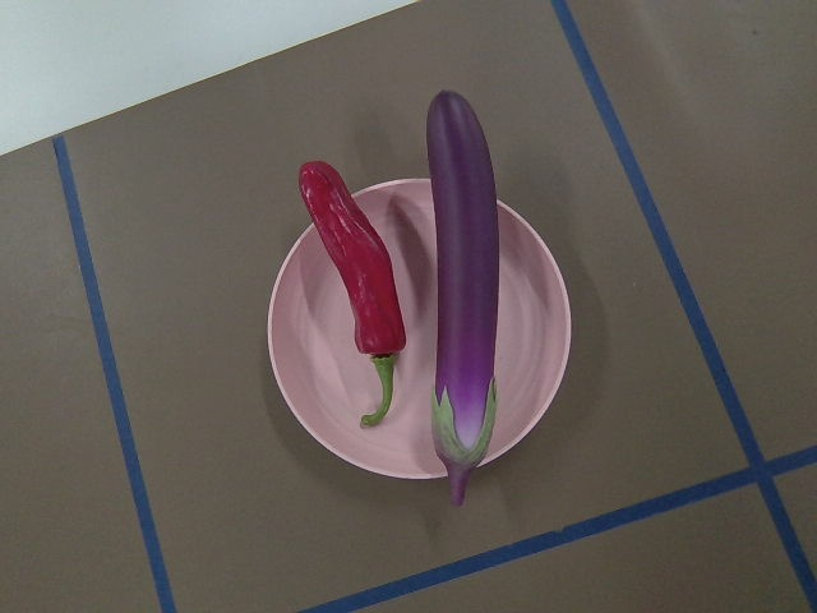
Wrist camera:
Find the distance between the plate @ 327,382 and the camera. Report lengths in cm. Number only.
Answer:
41.3
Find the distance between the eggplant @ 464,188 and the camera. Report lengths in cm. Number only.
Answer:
36.2
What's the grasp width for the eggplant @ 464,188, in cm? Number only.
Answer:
3.6
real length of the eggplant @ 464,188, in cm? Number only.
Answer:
23.5
